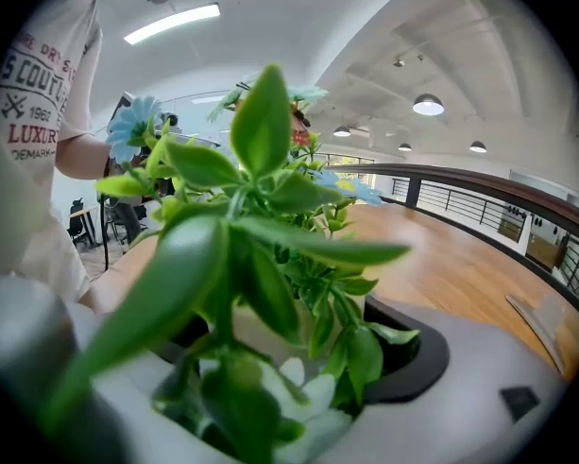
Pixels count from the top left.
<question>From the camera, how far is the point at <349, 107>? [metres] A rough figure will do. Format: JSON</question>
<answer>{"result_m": 3.5}</answer>
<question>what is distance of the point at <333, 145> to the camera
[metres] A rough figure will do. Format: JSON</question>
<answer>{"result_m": 4.8}</answer>
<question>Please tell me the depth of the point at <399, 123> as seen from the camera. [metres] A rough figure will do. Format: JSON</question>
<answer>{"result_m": 3.5}</answer>
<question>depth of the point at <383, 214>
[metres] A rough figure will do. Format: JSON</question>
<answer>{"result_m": 0.5}</answer>
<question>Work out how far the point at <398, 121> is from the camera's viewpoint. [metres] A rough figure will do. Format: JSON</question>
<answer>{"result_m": 3.4}</answer>
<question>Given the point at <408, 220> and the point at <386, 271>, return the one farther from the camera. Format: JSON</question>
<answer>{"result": "point at <408, 220>"}</answer>
